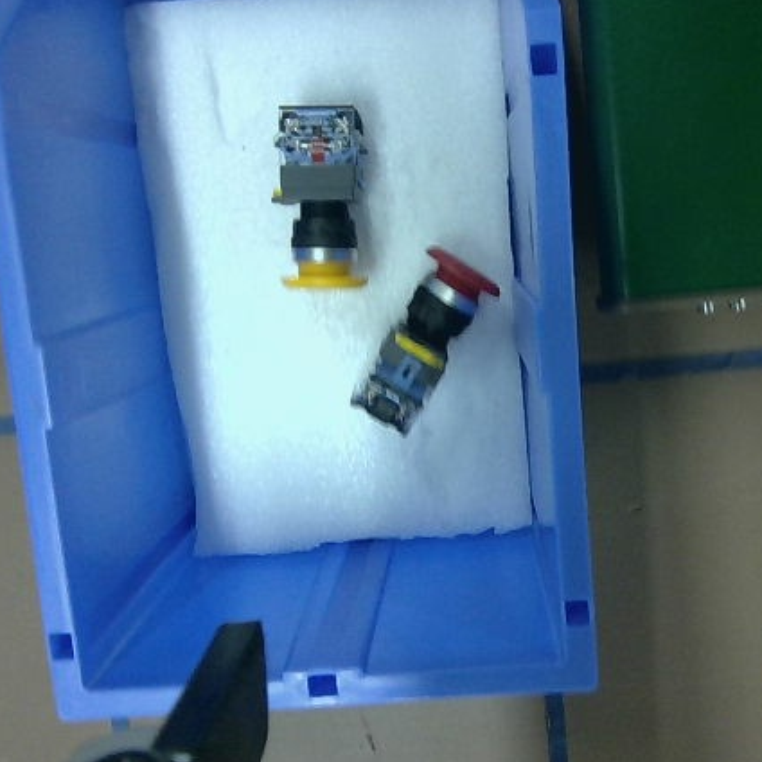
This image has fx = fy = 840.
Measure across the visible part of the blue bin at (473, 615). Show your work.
Real size ~ 20.6 cm
Edge pixels: (1, 316), (571, 285)
Size in pixels = sqrt((571 - 1)**2 + (316 - 285)**2) = 571 px
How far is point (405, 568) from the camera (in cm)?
39.5
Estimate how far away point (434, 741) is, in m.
0.479
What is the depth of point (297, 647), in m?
0.333
